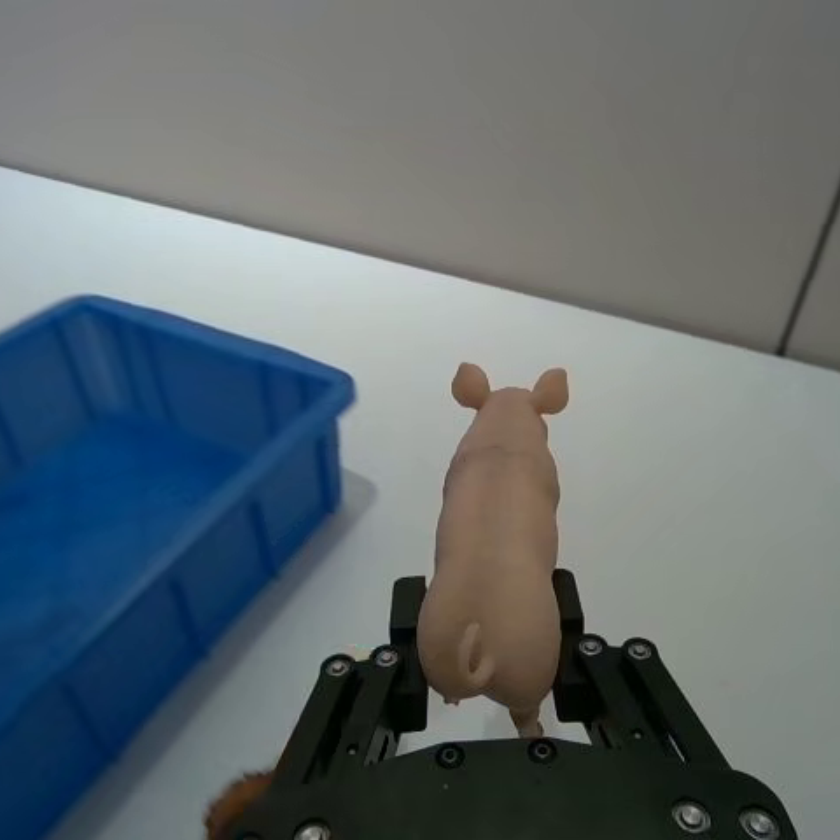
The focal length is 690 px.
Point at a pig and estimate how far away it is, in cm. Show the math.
Pixel: (496, 525)
Endpoints: (436, 546), (556, 553)
Apparent size = sqrt((556 - 436)^2 + (553 - 546)^2) = 120 px
Actual size ≈ 2.8 cm
Depth = focal length * actual size / apparent size = 690 * 2.8 / 120 = 16.1 cm
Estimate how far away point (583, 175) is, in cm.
49.1
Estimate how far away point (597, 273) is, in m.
0.529
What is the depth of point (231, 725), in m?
0.260
